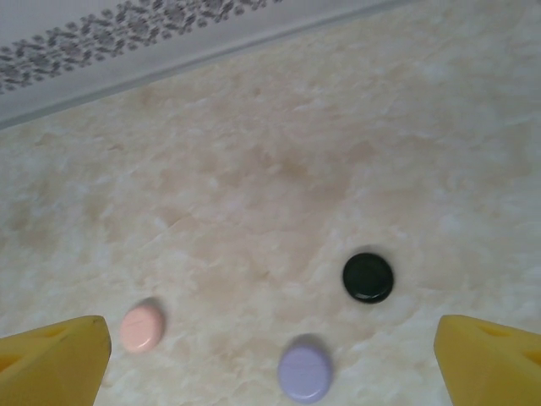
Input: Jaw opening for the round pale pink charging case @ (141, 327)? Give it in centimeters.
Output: Roughly 4.9 centimeters
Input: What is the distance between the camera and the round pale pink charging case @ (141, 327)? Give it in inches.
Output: Roughly 14.2 inches
